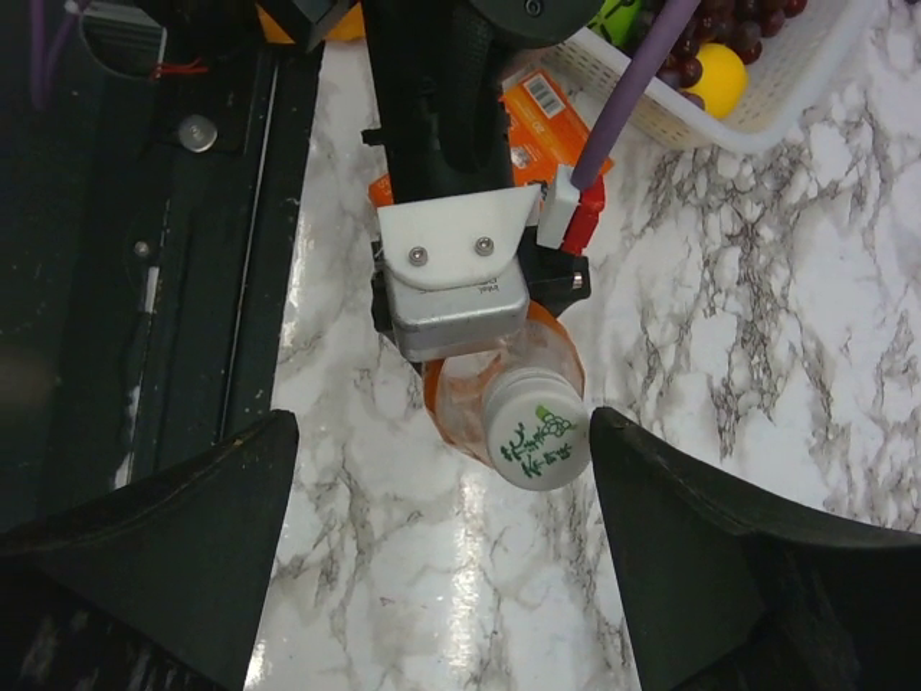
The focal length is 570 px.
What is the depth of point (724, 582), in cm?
7.2
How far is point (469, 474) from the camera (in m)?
0.457
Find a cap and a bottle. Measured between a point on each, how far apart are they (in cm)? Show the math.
Cap: pixel (536, 416), depth ≈ 15.2 cm
Bottle: pixel (507, 403), depth ≈ 15.3 cm
Gap across the image ≈ 0.8 cm
Depth gap = 15.3 - 15.2 = 0.1 cm
Distance = sqrt(gap across the image^2 + depth gap^2) = sqrt(0.8^2 + 0.1^2) = 0.8 cm
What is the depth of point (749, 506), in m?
0.082
